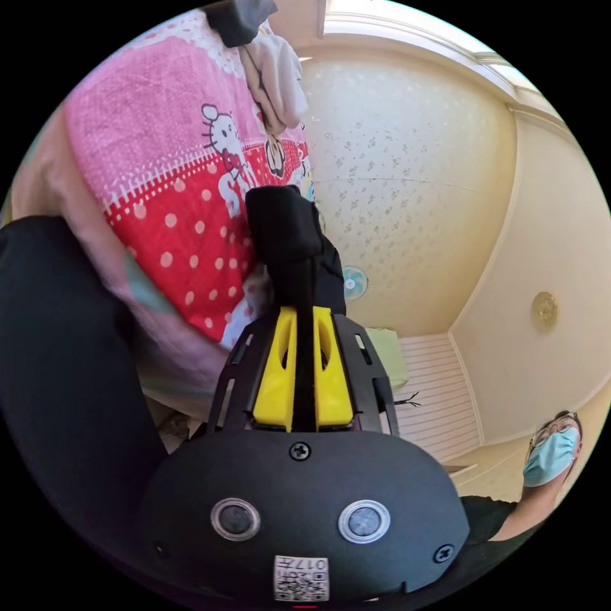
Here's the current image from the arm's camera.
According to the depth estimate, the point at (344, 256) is 1.798 meters from the camera.
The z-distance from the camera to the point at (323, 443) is 0.048 meters.
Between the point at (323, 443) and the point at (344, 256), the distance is 1.890 meters.
